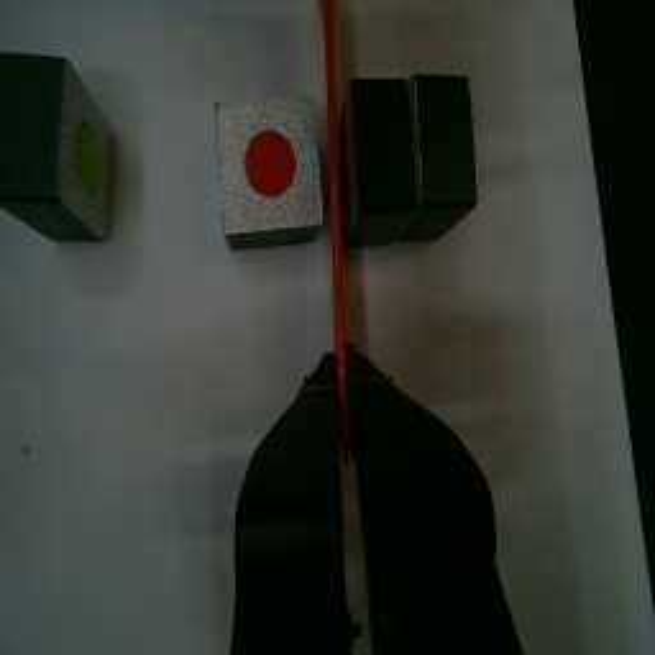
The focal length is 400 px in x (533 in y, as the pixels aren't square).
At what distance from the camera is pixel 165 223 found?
144 millimetres

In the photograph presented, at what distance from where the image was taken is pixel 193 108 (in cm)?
14.8

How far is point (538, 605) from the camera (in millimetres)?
153

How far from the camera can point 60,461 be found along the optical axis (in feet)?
0.458

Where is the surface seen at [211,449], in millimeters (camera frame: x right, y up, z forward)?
(-43, -33, 142)

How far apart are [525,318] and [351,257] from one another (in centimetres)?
7.2

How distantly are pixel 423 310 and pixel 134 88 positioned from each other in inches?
4.98

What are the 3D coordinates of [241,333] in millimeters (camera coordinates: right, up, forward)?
(-32, -2, 145)

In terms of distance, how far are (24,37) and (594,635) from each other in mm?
276

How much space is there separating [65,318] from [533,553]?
0.189 meters

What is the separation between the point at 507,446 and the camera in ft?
0.509

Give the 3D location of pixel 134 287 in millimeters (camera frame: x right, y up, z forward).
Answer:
(-71, 11, 143)

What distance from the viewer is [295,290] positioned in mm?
147

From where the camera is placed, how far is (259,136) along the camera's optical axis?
129mm

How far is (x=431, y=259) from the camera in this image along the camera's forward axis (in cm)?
15.6

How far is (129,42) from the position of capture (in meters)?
0.146

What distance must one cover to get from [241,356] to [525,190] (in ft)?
0.404

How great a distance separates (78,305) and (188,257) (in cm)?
4.2
